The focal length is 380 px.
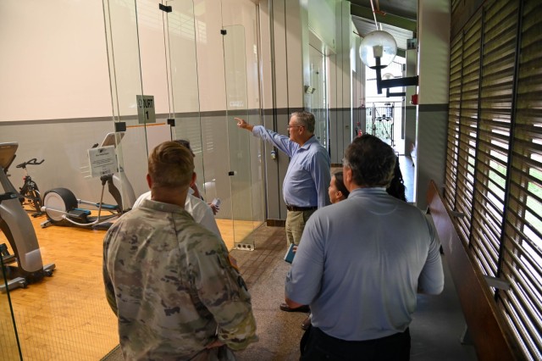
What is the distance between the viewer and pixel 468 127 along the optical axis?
2.81 m

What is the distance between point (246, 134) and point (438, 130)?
2.16 metres

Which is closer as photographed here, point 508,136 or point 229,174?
point 508,136

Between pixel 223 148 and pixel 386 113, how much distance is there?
12.2 meters

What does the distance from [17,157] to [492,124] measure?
6.96m

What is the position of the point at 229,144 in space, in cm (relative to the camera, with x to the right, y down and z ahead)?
(-47, -40, 422)

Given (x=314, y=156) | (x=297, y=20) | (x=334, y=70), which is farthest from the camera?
(x=334, y=70)

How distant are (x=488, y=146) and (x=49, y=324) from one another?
3.47m

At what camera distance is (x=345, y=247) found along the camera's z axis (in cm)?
135

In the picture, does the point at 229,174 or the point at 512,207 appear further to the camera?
the point at 229,174

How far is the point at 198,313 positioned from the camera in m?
1.27

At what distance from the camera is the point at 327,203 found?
9.73ft

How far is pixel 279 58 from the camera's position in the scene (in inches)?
192

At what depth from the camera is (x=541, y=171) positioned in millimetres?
1354

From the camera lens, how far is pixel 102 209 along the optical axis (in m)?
5.91

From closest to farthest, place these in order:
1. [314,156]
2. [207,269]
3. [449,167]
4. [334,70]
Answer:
[207,269], [314,156], [449,167], [334,70]

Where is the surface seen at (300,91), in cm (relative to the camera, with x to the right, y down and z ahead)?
(37, -114, 485)

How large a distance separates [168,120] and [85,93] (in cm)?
380

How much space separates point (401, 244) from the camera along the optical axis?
136cm

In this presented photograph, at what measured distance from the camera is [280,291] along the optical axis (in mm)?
3412

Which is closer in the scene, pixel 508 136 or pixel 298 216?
pixel 508 136

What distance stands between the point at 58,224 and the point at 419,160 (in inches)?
210

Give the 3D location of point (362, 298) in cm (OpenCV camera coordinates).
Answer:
(33, 43, 138)
